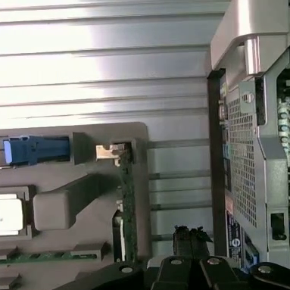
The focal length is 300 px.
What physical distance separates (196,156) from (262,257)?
0.571ft

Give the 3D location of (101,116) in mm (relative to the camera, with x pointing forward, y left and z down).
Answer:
(386, 55, -36)

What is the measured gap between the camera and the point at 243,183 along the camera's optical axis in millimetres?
273

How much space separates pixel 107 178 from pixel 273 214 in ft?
0.727

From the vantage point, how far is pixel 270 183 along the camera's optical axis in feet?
0.678

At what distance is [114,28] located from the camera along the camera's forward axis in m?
0.382

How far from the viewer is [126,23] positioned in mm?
381

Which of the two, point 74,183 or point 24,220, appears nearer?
point 74,183

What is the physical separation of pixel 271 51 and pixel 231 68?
0.104 meters

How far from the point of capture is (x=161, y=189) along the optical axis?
38.2cm

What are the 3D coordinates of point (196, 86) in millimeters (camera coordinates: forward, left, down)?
(376, -66, -75)

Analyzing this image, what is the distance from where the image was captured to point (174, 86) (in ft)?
1.241

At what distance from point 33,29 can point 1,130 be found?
0.436 feet

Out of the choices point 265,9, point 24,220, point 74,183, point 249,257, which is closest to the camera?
point 265,9

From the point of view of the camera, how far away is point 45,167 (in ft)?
1.259

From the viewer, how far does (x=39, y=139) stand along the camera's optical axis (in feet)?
0.900

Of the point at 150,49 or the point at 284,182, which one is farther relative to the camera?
the point at 150,49
